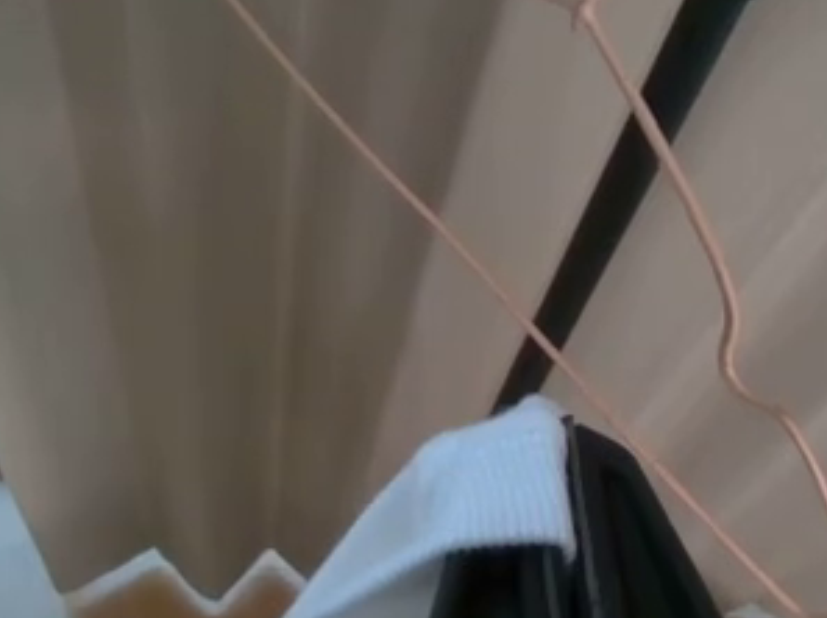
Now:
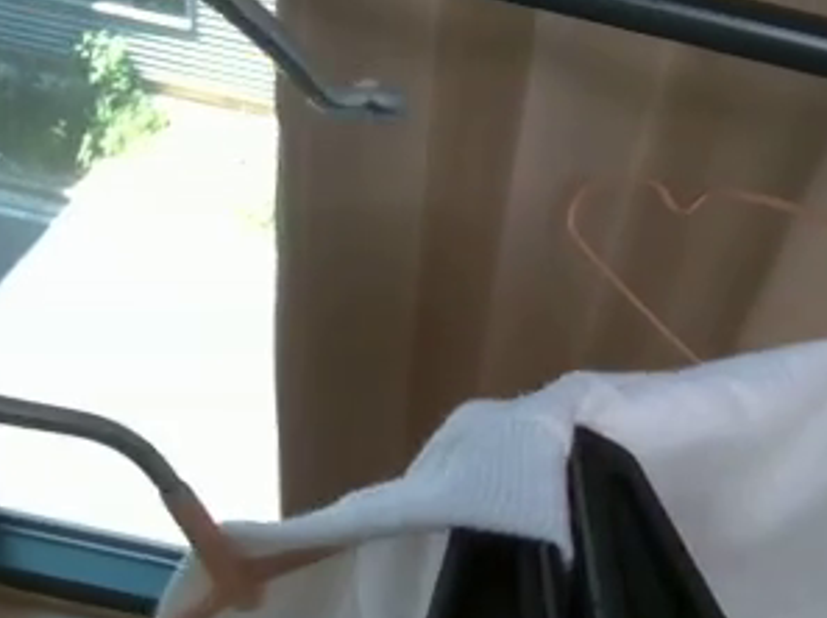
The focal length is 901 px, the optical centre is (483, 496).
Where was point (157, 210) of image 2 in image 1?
out of view
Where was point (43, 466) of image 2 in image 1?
out of view
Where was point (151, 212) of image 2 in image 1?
out of view
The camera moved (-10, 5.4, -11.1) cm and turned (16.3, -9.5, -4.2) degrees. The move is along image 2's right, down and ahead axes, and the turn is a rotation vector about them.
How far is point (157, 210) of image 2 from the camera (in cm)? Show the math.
In image 1: out of view, so can't triangulate
Depth ≈ 101.5 cm
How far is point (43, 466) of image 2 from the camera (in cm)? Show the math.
In image 1: out of view, so can't triangulate
Depth ≈ 139.1 cm
